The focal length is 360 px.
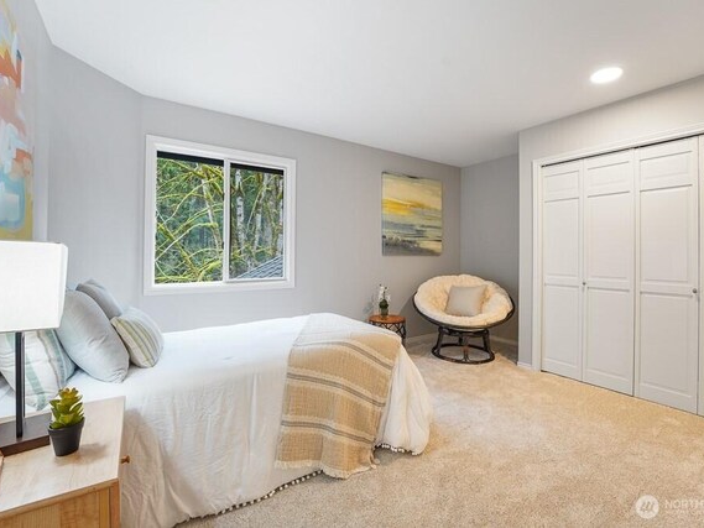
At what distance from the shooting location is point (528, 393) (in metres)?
2.93

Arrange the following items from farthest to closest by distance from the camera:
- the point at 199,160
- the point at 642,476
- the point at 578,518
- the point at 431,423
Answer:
the point at 199,160, the point at 431,423, the point at 642,476, the point at 578,518

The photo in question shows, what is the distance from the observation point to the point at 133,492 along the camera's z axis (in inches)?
56.7

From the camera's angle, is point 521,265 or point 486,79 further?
point 521,265

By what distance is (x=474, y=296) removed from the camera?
408 centimetres

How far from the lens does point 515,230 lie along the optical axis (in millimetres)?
4497

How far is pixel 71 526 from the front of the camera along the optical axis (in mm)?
892

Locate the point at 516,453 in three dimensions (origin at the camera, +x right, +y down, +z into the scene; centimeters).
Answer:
(95, 109, 207)

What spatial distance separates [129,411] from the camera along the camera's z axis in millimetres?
1445

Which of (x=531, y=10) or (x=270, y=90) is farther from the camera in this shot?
(x=270, y=90)

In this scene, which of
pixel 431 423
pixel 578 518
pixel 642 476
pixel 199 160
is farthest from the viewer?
pixel 199 160

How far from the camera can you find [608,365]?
302 cm

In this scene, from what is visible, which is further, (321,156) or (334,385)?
(321,156)

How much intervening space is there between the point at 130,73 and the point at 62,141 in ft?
2.19

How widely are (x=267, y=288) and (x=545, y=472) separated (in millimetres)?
2606

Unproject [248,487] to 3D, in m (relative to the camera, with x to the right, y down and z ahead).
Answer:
(-0.48, 1.03, 1.69)

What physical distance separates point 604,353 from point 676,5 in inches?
97.1

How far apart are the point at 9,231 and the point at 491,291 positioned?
13.2 feet

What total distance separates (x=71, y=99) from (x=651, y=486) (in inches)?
156

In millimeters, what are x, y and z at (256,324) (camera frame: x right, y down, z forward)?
(-654, 418, 2530)

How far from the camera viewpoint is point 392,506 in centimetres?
165

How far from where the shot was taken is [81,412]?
1.08 meters

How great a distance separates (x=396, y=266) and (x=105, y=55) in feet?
10.8
